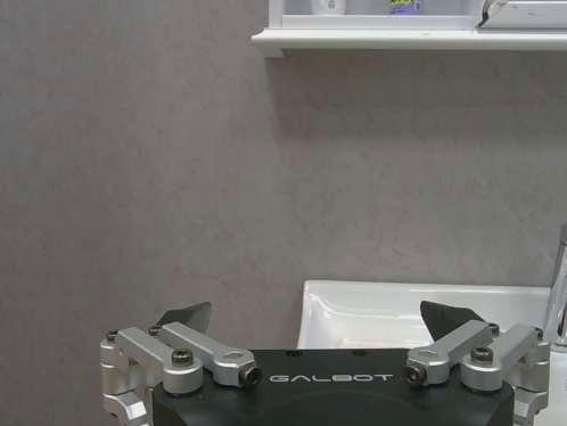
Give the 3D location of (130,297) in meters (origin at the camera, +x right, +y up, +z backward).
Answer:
(-0.279, -0.155, -0.824)

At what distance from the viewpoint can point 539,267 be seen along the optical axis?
738 millimetres

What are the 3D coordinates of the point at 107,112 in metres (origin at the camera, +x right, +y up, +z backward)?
(-0.295, 0.169, -0.753)

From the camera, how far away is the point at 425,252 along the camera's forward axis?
2.461ft

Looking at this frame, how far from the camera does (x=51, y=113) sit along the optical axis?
762mm

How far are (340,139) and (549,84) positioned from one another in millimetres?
332

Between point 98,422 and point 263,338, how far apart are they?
0.381m

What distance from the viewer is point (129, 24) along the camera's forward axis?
2.363 feet

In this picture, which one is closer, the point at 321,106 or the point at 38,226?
the point at 321,106

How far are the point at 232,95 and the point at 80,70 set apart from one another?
0.850ft

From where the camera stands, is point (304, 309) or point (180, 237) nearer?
point (304, 309)

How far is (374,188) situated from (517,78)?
278 millimetres

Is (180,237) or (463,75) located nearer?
(463,75)

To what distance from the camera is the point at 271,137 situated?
73.5 centimetres

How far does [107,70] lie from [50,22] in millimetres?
119

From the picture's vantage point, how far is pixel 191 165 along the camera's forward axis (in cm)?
75.8

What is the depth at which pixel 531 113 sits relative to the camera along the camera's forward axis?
0.690m

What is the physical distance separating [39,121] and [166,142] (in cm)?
22.5

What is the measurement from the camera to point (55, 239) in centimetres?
81.1

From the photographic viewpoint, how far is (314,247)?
76.7cm

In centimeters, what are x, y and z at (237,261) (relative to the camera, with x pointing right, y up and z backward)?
(-8.0, -8.5, -78.7)
